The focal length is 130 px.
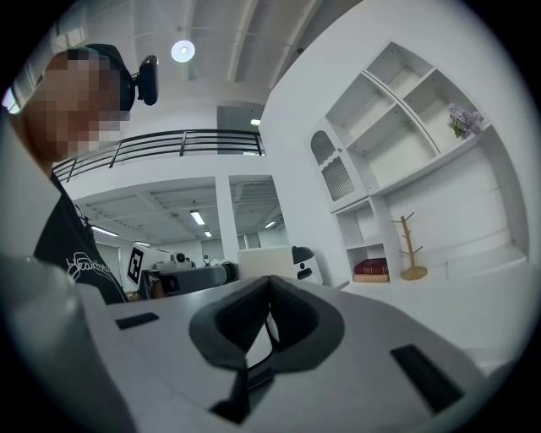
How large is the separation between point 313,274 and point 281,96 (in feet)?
7.989

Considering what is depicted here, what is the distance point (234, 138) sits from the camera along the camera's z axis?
242.8 centimetres

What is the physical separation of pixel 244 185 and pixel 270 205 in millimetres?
1536

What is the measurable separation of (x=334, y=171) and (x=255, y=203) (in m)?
3.024

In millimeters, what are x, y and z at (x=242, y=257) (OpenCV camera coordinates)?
(-40, 61, 173)

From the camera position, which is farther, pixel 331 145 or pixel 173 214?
pixel 173 214

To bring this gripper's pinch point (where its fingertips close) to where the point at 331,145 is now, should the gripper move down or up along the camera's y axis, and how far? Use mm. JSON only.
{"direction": "up", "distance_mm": 501}

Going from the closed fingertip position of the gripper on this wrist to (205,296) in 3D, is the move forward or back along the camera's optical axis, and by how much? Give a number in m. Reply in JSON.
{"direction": "back", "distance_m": 0.044}

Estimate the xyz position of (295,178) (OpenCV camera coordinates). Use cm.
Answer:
(31.6, -47.0, 159.0)

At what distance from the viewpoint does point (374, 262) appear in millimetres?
655

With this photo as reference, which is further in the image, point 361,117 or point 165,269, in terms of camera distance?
point 361,117

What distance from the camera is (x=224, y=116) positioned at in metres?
3.152

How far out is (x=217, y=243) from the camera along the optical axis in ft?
18.405

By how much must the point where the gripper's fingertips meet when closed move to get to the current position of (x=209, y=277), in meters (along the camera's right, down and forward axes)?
(-0.070, 0.026, 0.035)

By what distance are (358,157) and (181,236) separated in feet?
19.668

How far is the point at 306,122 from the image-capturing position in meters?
1.221

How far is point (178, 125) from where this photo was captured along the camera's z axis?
7.341ft

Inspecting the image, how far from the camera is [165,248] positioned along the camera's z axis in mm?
4790

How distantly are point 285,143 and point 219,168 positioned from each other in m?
1.077

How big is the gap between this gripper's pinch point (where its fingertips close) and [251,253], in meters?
0.070

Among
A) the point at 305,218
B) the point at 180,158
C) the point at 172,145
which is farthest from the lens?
the point at 172,145

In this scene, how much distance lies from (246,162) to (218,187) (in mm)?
678

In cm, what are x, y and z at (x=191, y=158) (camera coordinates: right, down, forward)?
(-126.9, -89.7, 175.8)

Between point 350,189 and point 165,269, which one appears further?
point 350,189

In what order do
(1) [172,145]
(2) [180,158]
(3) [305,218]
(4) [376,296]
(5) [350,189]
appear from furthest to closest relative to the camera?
1. (1) [172,145]
2. (2) [180,158]
3. (3) [305,218]
4. (5) [350,189]
5. (4) [376,296]

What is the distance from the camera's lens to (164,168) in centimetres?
155.8

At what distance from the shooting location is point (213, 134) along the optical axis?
7.617 feet
